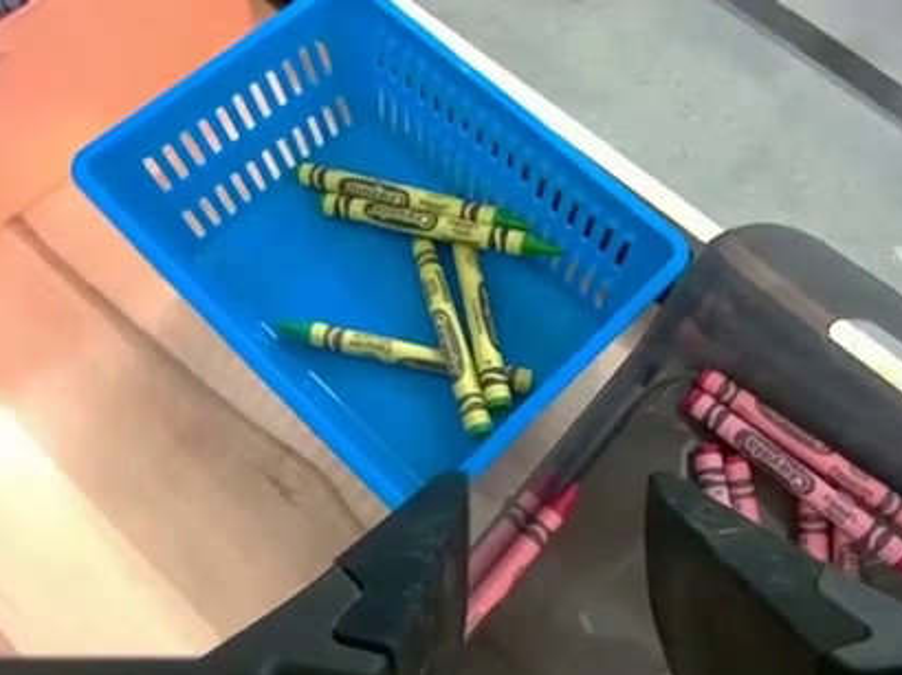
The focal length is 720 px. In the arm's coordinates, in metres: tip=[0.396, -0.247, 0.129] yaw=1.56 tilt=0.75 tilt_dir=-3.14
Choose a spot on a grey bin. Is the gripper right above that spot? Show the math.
Grey bin: at (861, 484)
Spot straight below the gripper: (540, 600)
Gap right in the image ≈ 0.101 m
Gap up in the image ≈ 0.033 m
Image right, in the arm's axes = (cos(yaw), sin(yaw)) = (cos(1.56), sin(1.56)) = (0.011, 1.000)
Image up, in the arm's axes = (-sin(yaw), cos(yaw)) = (-1.000, 0.011)
Move = gap right × image right + gap up × image up = 0.101 × (0.011, 1.000) + 0.033 × (-1.000, 0.011) = (-0.032, 0.101) m
New position = tip + move = (0.396, -0.247) + (-0.032, 0.101) = (0.364, -0.146) m
Length of the move = √((-0.032)² + 0.101²) = 0.106 m
Lined up (within 0.02 m)? 0.106 ≥ 0.02, so no
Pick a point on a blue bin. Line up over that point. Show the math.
Blue bin: at (355, 242)
Spot straight below the gripper: (540, 600)
Gap right in the image ≈ -0.066 m
Gap up in the image ≈ 0.124 m
Image right, in the arm's axes = (cos(yaw), sin(yaw)) = (cos(1.56), sin(1.56)) = (0.011, 1.000)
Image up, in the arm's axes = (-sin(yaw), cos(yaw)) = (-1.000, 0.011)
Move = gap right × image right + gap up × image up = -0.066 × (0.011, 1.000) + 0.124 × (-1.000, 0.011) = (-0.125, -0.065) m
New position = tip + move = (0.396, -0.247) + (-0.125, -0.065) = (0.271, -0.312) m
Length of the move = √((-0.125)² + (-0.065)²) = 0.141 m
Already lined up (within 0.02 m)? 0.141 ≥ 0.02, so no
